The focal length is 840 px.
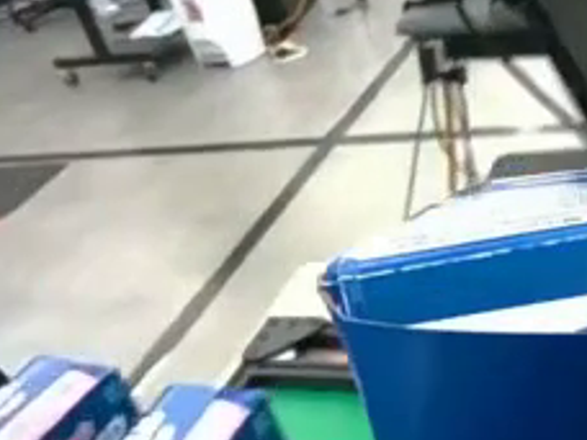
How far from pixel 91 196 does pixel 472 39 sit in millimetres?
2646

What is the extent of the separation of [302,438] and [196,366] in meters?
1.683

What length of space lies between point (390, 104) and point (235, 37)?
3.695 ft

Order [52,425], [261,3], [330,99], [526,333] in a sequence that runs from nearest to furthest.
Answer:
[526,333]
[52,425]
[330,99]
[261,3]

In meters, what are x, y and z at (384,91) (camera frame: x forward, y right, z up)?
(3.543, 0.386, 0.531)

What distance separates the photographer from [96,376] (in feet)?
1.093

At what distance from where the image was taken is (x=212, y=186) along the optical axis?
127.08 inches

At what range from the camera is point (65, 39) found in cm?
535.6

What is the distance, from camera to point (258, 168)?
325.2cm

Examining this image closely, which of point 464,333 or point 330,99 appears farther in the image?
point 330,99

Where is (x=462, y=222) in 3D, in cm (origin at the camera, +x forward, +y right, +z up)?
(8.3, 1.7, 0.0)

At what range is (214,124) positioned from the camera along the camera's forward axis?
3735 mm

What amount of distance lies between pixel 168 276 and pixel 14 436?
2.466 m

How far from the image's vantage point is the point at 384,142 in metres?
3.147

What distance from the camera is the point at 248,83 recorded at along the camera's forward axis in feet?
13.245

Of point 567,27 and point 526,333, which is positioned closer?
point 526,333

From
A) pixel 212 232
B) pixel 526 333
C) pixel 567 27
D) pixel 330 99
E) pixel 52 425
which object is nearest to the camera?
pixel 526 333

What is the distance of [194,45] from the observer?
4361mm

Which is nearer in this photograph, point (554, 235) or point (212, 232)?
point (554, 235)

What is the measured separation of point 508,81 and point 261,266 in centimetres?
136.2

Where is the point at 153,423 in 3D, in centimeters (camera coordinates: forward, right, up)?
(29.0, -4.5, -6.8)

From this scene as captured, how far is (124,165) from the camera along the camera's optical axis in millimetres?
3611
